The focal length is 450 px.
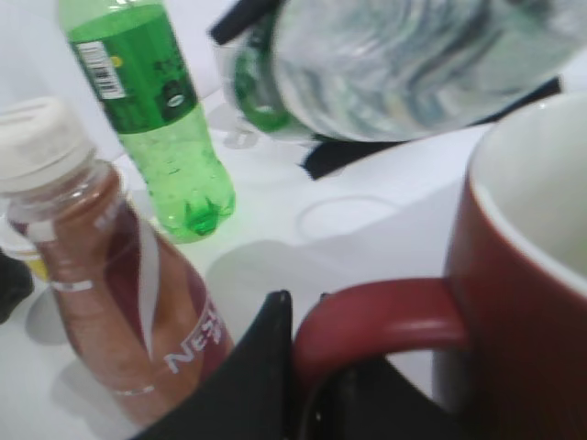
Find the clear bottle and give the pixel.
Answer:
[413, 55]

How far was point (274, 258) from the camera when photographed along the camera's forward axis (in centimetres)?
30.1

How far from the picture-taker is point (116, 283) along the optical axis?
15.8cm

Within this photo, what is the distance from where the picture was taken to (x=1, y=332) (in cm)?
30.2

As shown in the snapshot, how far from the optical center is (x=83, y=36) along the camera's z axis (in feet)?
0.806

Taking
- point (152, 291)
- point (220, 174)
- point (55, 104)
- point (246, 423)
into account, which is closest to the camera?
point (246, 423)

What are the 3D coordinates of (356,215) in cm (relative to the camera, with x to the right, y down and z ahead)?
(4.4, 0.8, 31.8)

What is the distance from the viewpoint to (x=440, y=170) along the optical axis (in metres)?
0.341

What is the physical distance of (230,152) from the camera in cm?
43.4

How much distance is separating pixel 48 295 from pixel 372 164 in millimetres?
260

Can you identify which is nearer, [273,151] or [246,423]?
[246,423]

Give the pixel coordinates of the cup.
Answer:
(523, 303)

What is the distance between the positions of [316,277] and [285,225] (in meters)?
0.060

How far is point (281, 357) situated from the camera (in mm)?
85

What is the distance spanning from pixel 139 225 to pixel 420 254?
0.175 meters

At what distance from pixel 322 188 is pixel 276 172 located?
0.170 ft

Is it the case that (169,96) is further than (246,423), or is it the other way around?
(169,96)

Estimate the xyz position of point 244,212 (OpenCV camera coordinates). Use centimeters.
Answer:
(-3.8, 0.6, 35.0)

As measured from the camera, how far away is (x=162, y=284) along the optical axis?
0.559 ft
